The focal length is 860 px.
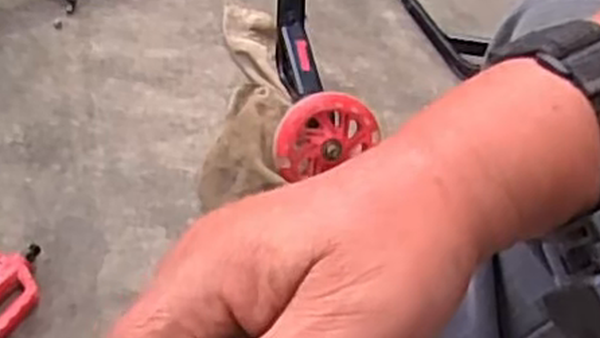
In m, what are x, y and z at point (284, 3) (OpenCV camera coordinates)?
(-0.017, -0.182, 0.943)

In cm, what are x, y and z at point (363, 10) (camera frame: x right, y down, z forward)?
(7.7, -19.3, 105.1)

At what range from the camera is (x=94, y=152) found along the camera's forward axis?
2.850 ft

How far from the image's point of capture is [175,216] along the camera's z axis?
33.18 inches

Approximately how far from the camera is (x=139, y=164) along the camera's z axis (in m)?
0.860

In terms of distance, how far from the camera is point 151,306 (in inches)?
9.87

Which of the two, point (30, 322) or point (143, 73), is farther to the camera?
point (143, 73)

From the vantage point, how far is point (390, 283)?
0.241m

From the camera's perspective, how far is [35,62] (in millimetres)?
921

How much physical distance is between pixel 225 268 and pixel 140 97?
2.294 ft

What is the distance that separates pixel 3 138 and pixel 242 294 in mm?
680

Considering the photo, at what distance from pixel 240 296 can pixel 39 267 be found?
578 mm

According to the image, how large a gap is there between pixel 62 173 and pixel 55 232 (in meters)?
0.074

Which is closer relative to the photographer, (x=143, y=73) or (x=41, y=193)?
(x=41, y=193)

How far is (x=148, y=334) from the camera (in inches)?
9.72

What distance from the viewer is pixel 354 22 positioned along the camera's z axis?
1039 mm

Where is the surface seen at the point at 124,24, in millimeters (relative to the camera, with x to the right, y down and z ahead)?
(-208, -171, 997)

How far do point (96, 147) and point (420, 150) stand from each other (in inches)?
25.34

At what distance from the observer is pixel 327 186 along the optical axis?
26.6 centimetres

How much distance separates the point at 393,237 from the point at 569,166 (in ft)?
0.223
